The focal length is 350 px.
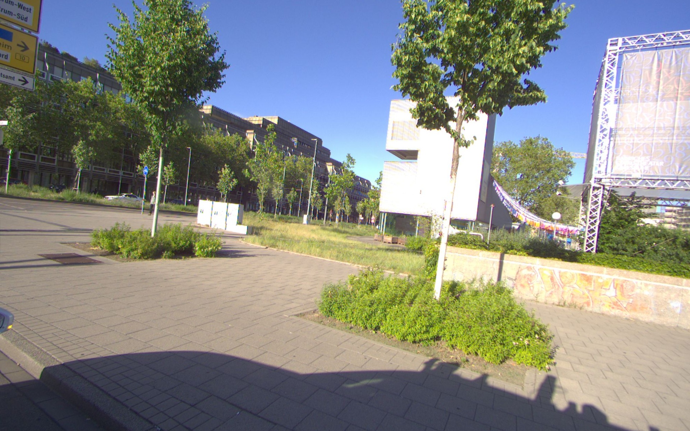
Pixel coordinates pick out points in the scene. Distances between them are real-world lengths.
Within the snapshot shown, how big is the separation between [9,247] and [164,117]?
4.16 metres

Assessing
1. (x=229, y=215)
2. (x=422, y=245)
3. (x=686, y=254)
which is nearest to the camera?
(x=686, y=254)

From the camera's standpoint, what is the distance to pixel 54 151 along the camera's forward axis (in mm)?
56510

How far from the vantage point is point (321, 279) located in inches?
299

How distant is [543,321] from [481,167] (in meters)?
27.5

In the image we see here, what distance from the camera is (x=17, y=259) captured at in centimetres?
642

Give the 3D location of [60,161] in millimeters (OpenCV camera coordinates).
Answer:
(-46214, -9926, 57323)

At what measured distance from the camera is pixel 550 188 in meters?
64.1

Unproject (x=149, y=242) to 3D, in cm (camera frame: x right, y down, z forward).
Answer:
(-429, 37, 772)

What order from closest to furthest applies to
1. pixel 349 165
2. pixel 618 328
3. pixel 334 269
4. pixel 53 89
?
pixel 618 328
pixel 334 269
pixel 349 165
pixel 53 89

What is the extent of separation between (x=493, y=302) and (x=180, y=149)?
69930 mm

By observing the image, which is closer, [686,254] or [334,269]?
[334,269]

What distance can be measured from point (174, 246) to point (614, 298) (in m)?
9.59

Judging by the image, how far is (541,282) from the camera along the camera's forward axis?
25.9 ft

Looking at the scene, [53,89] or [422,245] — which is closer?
[422,245]

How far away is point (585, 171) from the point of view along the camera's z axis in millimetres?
17344

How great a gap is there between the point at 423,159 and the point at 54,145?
5859cm

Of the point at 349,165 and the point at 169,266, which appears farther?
the point at 349,165

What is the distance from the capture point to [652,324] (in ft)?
22.5

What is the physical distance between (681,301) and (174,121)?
1153 centimetres

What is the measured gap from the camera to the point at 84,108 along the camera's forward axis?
5980cm

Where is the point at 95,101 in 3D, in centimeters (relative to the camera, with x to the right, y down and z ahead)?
(-3632, -1717, 5130)

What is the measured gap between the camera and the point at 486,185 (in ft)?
111
